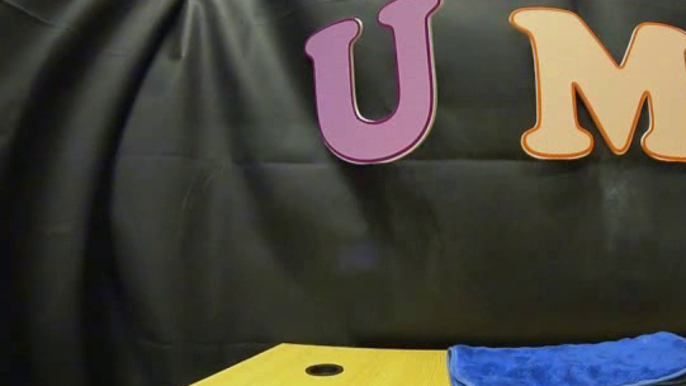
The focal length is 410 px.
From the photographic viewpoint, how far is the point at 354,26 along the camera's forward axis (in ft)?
2.352

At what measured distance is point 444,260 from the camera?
600mm

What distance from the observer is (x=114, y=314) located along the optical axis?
2.396 ft

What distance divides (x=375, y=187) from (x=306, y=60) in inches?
12.84

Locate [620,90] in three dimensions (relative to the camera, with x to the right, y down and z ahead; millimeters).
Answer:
(424, -211, 527)

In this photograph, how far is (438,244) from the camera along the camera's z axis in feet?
1.991

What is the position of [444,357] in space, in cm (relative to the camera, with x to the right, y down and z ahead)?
(14.2, 27.3, 53.7)

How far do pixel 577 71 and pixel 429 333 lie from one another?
544 millimetres

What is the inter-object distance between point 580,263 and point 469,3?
550mm

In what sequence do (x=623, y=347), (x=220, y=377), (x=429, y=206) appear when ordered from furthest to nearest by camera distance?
(x=429, y=206)
(x=220, y=377)
(x=623, y=347)

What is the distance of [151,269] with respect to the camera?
2.392 ft

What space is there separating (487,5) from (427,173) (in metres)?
0.371

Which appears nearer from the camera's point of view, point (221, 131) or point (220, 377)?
point (220, 377)

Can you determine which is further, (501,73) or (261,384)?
(501,73)

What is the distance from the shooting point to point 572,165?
0.545 meters

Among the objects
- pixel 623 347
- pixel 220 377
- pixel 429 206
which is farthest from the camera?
pixel 429 206

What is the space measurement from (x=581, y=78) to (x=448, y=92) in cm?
21.9

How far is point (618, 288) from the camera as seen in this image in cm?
49.1

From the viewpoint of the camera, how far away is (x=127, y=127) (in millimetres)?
777

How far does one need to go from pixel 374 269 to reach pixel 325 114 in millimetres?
311

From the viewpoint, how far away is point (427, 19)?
660 millimetres

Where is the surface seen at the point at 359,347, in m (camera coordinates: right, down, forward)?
(0.019, 0.288, 0.632)

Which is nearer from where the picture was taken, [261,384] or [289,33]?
[261,384]
